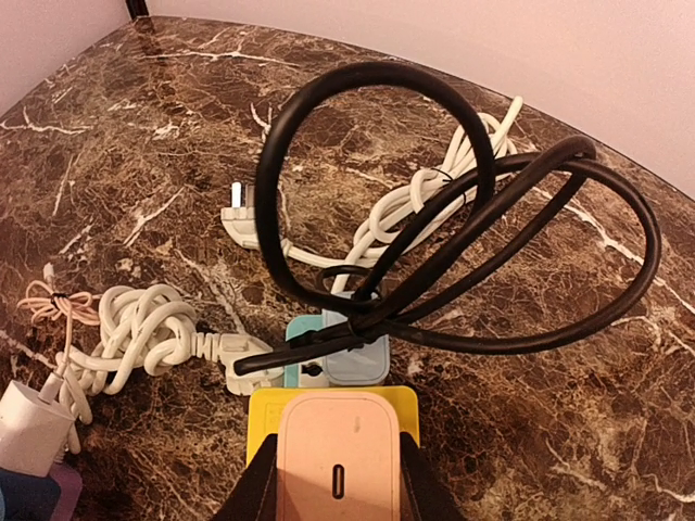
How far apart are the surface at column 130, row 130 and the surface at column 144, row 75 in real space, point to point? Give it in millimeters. They're about 128 mm apart.
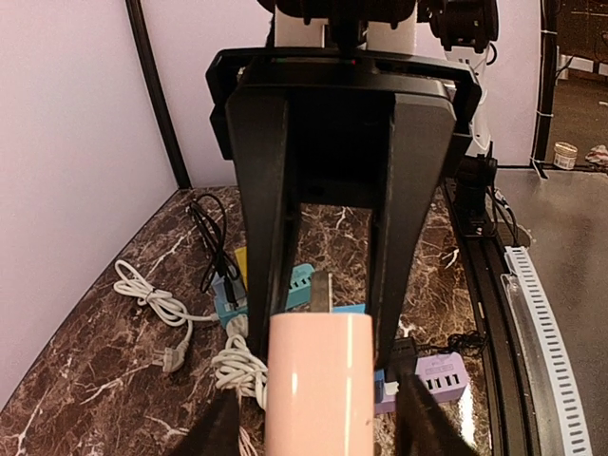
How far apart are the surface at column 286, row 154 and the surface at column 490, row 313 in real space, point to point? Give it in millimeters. They're about 428 mm apart.
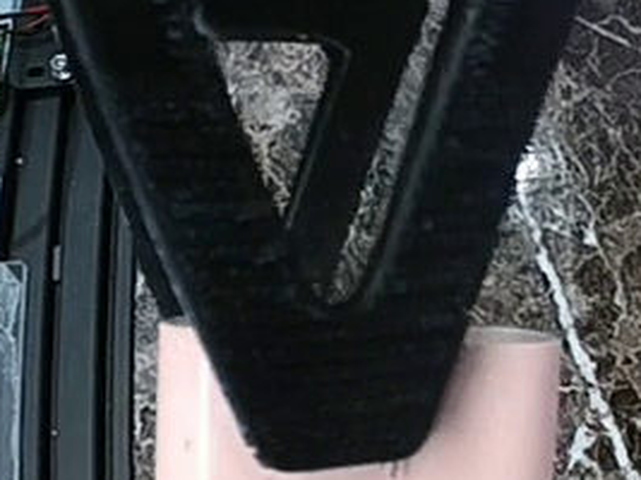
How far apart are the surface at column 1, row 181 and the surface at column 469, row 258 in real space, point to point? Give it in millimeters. They're about 389 mm apart.
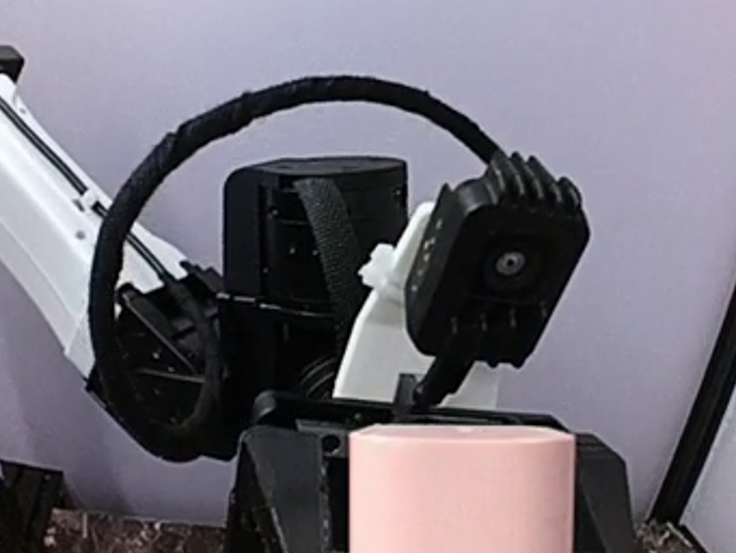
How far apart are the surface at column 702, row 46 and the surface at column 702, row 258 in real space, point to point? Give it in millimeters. They're about 236 mm apart.
